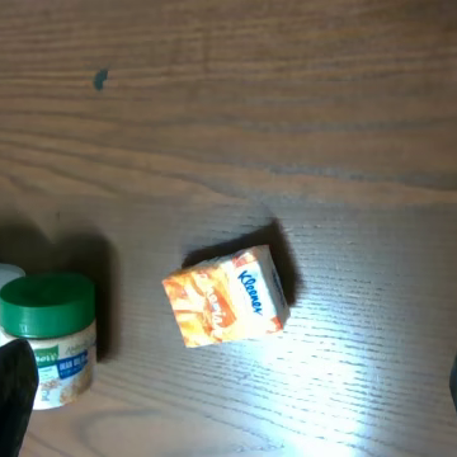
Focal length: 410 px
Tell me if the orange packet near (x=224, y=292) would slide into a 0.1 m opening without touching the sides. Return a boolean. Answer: true
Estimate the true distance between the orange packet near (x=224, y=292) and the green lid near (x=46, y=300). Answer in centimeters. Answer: 12.8 cm
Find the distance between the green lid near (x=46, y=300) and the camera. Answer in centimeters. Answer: 28.5 cm
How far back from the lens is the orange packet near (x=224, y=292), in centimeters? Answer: 25.7 cm
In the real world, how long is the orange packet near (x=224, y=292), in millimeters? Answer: 74 mm
